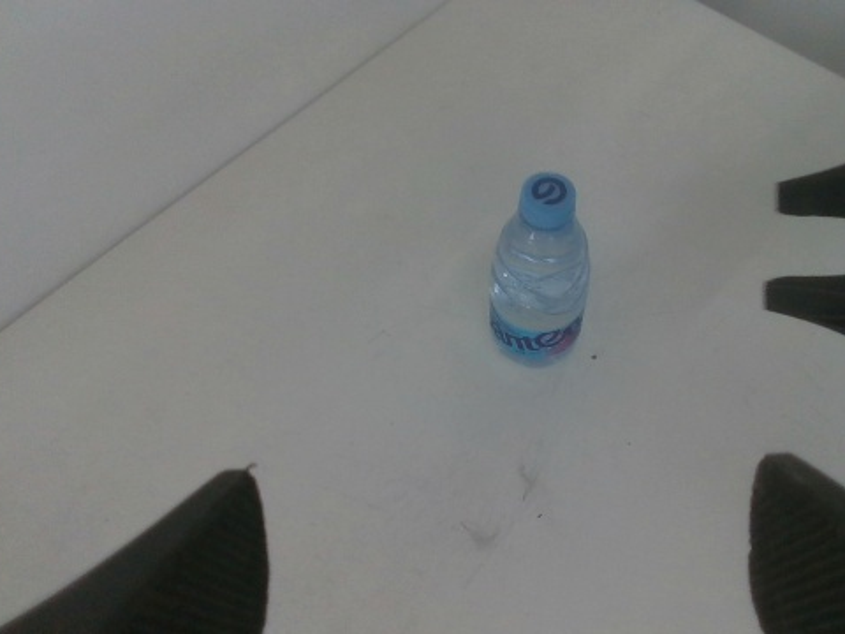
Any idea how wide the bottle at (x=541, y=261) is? Something like 60 mm.
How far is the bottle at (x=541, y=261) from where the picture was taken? Around 466 mm.
